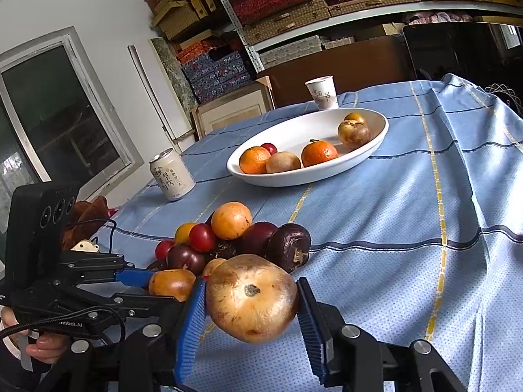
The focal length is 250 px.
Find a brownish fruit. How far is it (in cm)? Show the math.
Pixel: (252, 298)
Edge pixels: (210, 274), (290, 322)
Size in the image = sqrt((290 - 210)**2 + (322 - 274)**2) = 93 px
Actual size ~ 4.3 cm
Distance from the camera = focal length * actual size / size in the image = 250 * 4.3 / 93 = 11.6 cm
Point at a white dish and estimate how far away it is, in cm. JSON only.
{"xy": [323, 170], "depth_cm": 26.2}
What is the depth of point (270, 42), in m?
1.212
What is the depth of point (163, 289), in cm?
19.6
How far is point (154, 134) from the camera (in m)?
1.554
